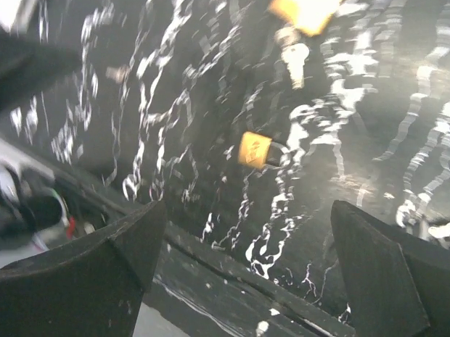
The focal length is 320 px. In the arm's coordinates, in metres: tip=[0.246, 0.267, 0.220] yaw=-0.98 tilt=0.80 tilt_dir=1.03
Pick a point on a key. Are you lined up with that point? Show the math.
Key: at (295, 52)
Going straight down, the gripper lands at: (325, 155)
Gap right in the picture ≈ -0.033 m
Gap up in the picture ≈ 0.107 m
Picture right, in the arm's axes = (cos(yaw), sin(yaw)) = (cos(-0.98), sin(-0.98)) = (0.557, -0.830)
Picture up, in the arm's axes = (-sin(yaw), cos(yaw)) = (0.830, 0.557)
Move = gap right * picture right + gap up * picture up = -0.033 * (0.557, -0.830) + 0.107 * (0.830, 0.557) = (0.070, 0.087) m
Goal = tip + move = (0.246, 0.267) + (0.070, 0.087) = (0.316, 0.354) m
Length of the move = sqrt(0.070^2 + 0.087^2) = 0.112 m
Lined up (within 0.02 m)? 0.112 >= 0.02, so no
